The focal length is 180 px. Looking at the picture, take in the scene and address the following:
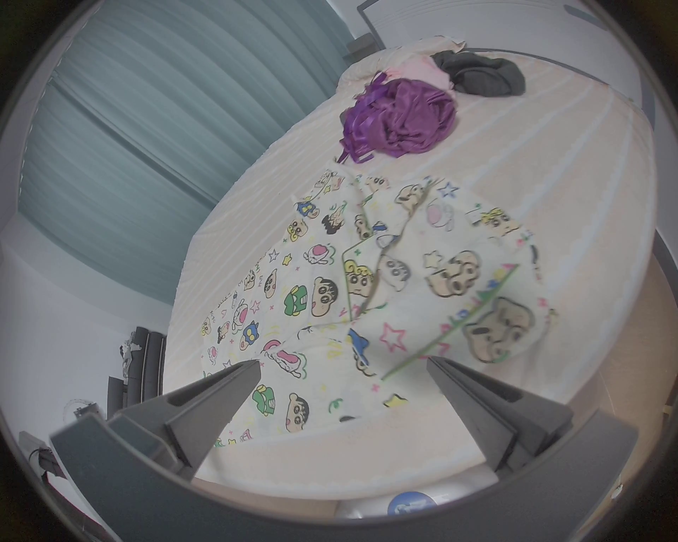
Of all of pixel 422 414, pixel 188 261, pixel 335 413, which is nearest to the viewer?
pixel 422 414

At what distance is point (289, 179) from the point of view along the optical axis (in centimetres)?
50.2

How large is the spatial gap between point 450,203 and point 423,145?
0.132 metres

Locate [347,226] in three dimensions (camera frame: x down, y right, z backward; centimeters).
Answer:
(-6.3, 1.3, -25.6)

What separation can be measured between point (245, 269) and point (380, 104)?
0.467m

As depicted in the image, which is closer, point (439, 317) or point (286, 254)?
point (439, 317)

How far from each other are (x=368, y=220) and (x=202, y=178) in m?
1.586

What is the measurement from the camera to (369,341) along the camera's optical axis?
167 mm

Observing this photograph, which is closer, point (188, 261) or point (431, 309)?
point (431, 309)

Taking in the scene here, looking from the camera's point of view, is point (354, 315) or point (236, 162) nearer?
point (354, 315)

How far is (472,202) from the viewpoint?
182mm

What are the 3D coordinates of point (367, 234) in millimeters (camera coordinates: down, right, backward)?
(-46, 37, -227)

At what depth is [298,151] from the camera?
59.3cm

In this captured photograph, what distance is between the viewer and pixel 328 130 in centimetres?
53.7

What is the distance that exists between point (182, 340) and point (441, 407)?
769 mm

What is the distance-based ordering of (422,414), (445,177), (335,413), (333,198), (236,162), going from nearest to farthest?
(422,414), (335,413), (445,177), (333,198), (236,162)

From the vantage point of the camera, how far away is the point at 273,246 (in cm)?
36.0

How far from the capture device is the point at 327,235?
11.52 inches

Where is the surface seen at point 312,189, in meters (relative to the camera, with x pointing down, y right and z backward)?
(-0.184, -0.058, -0.387)

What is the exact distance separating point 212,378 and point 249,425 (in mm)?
255

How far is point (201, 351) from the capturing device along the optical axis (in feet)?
1.273

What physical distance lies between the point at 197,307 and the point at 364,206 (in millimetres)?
628

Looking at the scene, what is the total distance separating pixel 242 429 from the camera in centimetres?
21.1
